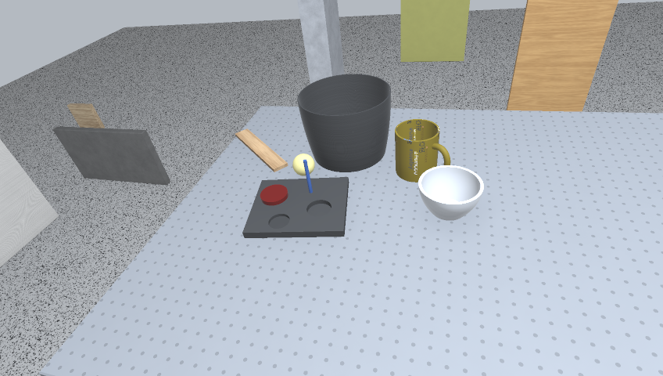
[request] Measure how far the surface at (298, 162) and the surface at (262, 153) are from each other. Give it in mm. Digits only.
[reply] 120
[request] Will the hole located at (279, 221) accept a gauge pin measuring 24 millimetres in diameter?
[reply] yes
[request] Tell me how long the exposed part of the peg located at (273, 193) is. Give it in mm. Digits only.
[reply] 7
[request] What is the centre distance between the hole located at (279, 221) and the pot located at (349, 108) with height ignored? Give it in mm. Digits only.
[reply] 226
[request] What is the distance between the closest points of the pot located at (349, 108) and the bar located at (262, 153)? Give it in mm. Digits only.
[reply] 50
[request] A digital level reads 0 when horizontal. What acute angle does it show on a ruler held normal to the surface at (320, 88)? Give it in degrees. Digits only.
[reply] 2
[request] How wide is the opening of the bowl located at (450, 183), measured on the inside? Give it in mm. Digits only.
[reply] 82
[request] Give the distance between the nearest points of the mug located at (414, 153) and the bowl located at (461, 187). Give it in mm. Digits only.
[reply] 7
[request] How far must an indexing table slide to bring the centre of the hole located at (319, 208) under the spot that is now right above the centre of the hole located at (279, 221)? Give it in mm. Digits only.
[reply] 65
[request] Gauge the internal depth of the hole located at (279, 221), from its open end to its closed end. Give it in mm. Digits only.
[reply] 5
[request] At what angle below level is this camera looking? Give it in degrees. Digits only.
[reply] 38
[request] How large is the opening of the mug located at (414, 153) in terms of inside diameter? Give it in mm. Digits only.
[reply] 65
